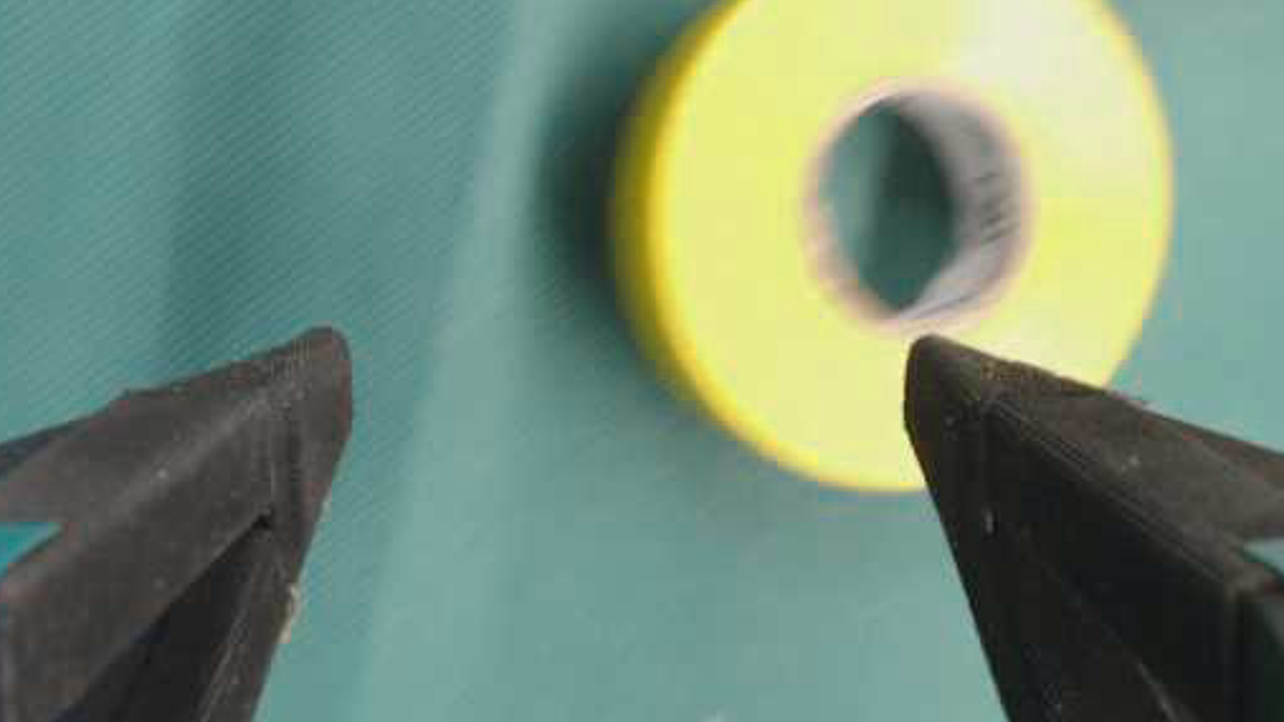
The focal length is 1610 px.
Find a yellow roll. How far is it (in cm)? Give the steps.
Location: (956, 21)
Opposite edges: (642, 341), (1141, 61)
Span in pixels = √((1141 − 642)² + (341 − 61)²) = 572 px
Physical span ≈ 7.9 cm
Distance from the camera = focal length × physical span / span in pixels = 1610 × 7.9 / 572 = 22.2 cm
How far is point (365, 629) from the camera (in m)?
0.216
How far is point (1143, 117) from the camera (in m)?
0.222
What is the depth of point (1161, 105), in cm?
24.4
